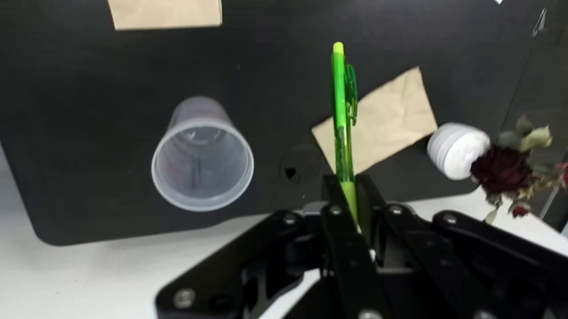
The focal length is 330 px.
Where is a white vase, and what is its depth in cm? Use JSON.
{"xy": [459, 148], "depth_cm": 47.8}
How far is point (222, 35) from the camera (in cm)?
35.5
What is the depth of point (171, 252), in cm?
56.1
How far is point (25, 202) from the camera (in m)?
0.38
